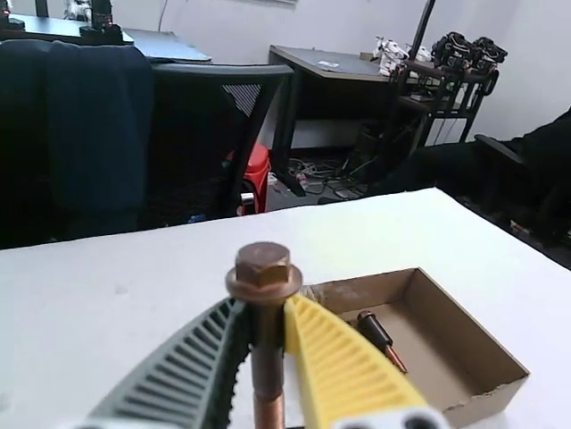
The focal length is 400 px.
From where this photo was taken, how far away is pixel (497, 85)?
Approximately 238cm.
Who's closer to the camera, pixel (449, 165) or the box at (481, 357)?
The box at (481, 357).
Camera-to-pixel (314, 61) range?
Approximately 230cm.
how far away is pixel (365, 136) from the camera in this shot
Approximately 253cm.
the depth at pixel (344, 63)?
Approximately 237cm.
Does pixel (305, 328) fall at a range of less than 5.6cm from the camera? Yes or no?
No.
